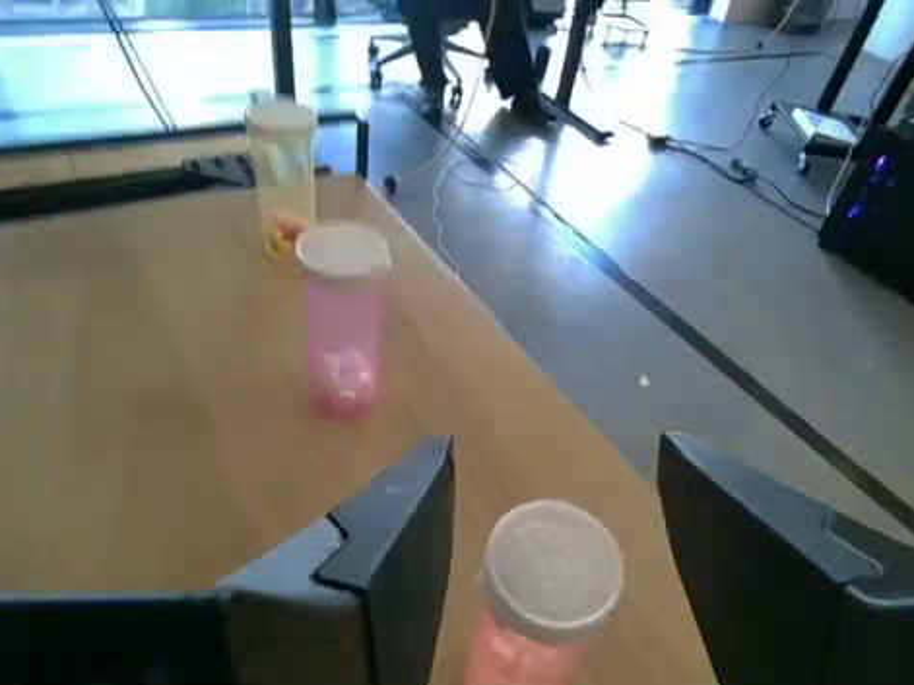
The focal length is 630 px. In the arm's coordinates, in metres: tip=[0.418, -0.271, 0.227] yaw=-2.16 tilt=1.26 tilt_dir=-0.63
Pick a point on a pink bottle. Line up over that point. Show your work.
Pink bottle: at (552, 585)
Going straight down, the gripper lands at: (546, 528)
Offset right in the image ≈ 0.001 m
Offset up in the image ≈ -0.012 m
Image right, in the arm's axes = (cos(yaw), sin(yaw)) = (cos(-2.16), sin(-2.16)) = (-0.556, -0.831)
Image up, in the arm's axes = (-sin(yaw), cos(yaw)) = (0.831, -0.556)
Move = offset right * image right + offset up * image up = 0.001 * (-0.556, -0.831) + (-0.012) * (0.831, -0.556) = (-0.011, 0.006) m
Target = tip + move = (0.418, -0.271) + (-0.011, 0.006) = (0.407, -0.265) m
Distance to move = sqrt((-0.011)^2 + 0.006^2) = 0.013 m
Lined up before moving (within 0.02 m)? 0.013 < 0.02, so yes
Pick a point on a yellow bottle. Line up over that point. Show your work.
Yellow bottle: at (278, 163)
Going straight down, the gripper lands at: (546, 528)
Offset right in the image ≈ -0.099 m
Offset up in the image ≈ 0.162 m
Image right, in the arm's axes = (cos(yaw), sin(yaw)) = (cos(-2.16), sin(-2.16)) = (-0.556, -0.831)
Image up, in the arm's axes = (-sin(yaw), cos(yaw)) = (0.831, -0.556)
Move = offset right * image right + offset up * image up = -0.099 * (-0.556, -0.831) + 0.162 * (0.831, -0.556) = (0.190, -0.008) m
Target = tip + move = (0.418, -0.271) + (0.190, -0.008) = (0.608, -0.279) m
Distance to move = sqrt(0.190^2 + (-0.008)^2) = 0.190 m
Lined up before moving (within 0.02 m)? 0.190 >= 0.02, so no
